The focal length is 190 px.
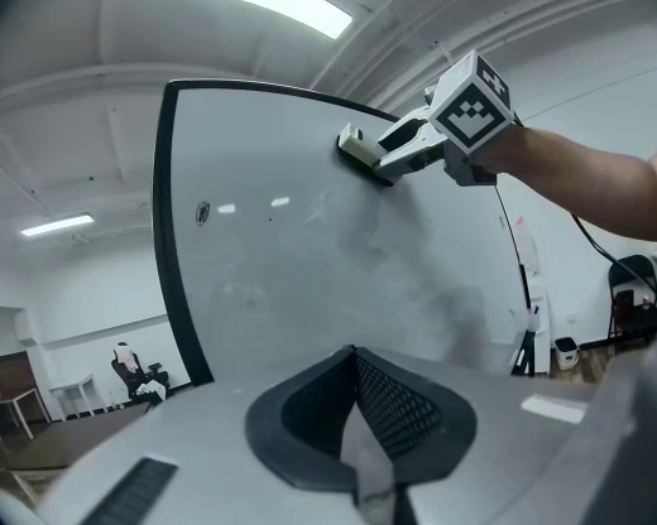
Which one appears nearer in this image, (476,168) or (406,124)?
(476,168)

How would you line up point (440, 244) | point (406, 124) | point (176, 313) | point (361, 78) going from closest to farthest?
point (176, 313), point (406, 124), point (440, 244), point (361, 78)

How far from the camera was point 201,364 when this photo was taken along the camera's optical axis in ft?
0.509

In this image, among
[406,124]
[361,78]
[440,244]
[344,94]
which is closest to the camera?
[406,124]

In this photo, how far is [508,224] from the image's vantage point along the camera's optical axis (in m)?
0.720

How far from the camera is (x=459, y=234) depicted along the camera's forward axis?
409 mm

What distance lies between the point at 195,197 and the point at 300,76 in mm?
2035

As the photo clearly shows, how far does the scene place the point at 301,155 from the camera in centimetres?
24.2

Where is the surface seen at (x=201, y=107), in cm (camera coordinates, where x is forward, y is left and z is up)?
(18.4, 17.2, 19.8)

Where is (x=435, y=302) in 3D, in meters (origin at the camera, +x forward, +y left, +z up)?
(0.318, -0.195, -0.076)

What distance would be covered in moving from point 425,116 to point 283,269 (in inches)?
11.03

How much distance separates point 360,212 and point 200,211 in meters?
0.204

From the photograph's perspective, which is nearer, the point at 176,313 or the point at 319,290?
the point at 176,313

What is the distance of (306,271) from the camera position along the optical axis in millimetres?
220

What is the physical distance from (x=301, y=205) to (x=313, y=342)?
0.164 m

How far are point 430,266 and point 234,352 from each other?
33.1 centimetres

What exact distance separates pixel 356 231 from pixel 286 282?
0.121m

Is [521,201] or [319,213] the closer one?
[319,213]

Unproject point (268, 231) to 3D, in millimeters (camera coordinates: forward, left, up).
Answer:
(207, 67, 34)

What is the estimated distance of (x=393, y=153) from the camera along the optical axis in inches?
9.18

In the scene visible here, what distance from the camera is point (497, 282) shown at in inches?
19.72

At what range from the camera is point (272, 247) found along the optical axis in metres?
0.207

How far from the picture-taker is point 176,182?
0.547ft
